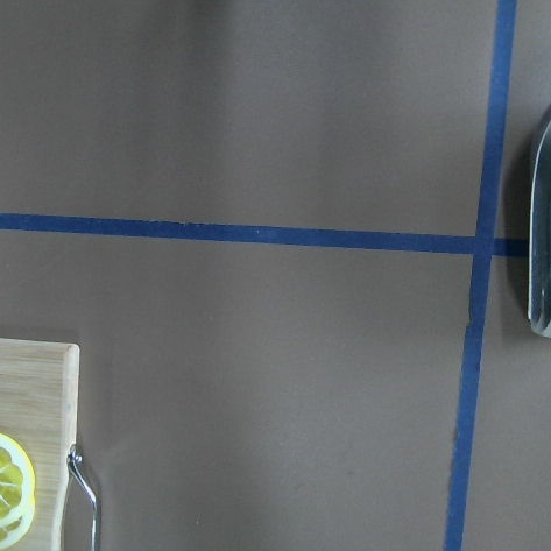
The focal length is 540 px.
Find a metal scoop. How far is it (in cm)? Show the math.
Position in the image: (549, 213)
Edges: (548, 110), (548, 336)
Size in the image = 336 - 110 = 226 px
Actual size ≈ 11.9 cm
Depth = focal length × actual size / size in the image = 540 × 11.9 / 226 = 28.4 cm
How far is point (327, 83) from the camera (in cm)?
30.4
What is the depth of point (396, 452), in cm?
31.7
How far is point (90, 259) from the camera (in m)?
0.326
